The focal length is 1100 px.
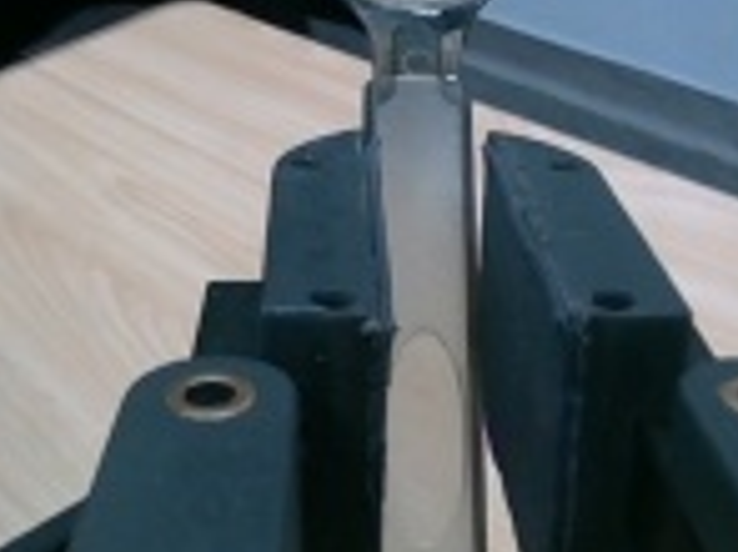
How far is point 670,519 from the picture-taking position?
75 mm

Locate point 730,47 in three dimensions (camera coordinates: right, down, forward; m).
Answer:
(0.530, -0.336, 1.588)

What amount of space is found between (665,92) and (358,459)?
1706mm

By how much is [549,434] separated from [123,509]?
3.3 cm

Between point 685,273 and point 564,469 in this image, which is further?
point 685,273

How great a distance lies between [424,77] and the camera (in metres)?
0.10

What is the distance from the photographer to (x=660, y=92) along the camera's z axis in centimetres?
169.9

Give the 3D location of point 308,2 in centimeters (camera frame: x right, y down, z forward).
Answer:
(-9.3, -42.4, 165.4)

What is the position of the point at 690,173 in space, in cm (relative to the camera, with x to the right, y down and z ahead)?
(46.8, -15.2, 160.0)

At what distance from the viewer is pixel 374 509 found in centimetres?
8.1

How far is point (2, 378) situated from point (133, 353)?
0.05 m

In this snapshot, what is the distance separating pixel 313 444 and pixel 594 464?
20mm

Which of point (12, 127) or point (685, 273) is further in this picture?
point (12, 127)

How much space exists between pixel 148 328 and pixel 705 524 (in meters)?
0.41

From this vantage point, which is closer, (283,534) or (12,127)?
(283,534)

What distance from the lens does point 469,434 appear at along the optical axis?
3.48 inches

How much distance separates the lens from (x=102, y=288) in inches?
19.20

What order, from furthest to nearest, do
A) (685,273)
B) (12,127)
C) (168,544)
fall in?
(12,127) > (685,273) > (168,544)

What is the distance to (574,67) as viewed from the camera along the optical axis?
70.21 inches

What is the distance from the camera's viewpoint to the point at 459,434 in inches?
3.47

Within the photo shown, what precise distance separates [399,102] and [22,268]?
44.0cm

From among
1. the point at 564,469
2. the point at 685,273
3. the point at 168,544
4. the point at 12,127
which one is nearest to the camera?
the point at 168,544

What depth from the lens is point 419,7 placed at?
0.308ft
